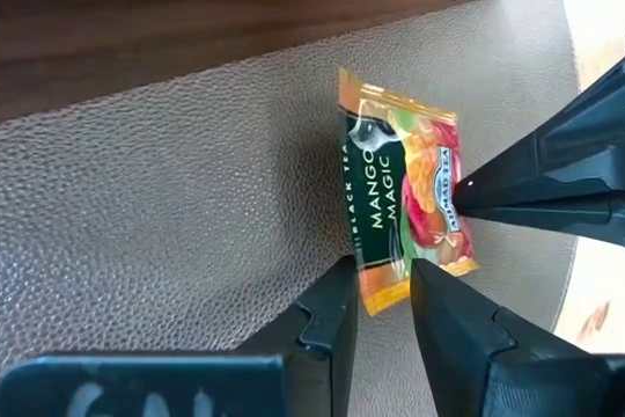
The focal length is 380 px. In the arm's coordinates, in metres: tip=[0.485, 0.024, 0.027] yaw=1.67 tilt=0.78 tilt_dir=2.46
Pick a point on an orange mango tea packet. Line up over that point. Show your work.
Orange mango tea packet: at (406, 187)
Spot straight below the gripper: (380, 277)
Error right in the image ~ 0.010 m
Error up in the image ~ 0.030 m
Image right, in the arm's axes = (cos(yaw), sin(yaw)) = (cos(1.67), sin(1.67)) = (-0.099, 0.995)
Image up, in the arm's axes = (-sin(yaw), cos(yaw)) = (-0.995, -0.099)
Move = error right * image right + error up * image up = 0.010 * (-0.099, 0.995) + 0.030 * (-0.995, -0.099) = (-0.031, 0.007) m
Target = tip + move = (0.485, 0.024) + (-0.031, 0.007) = (0.454, 0.031) m
Distance to move = sqrt((-0.031)**2 + 0.007**2) = 0.032 m
Lined up to begin with (within 0.02 m)? 0.032 >= 0.02, so no
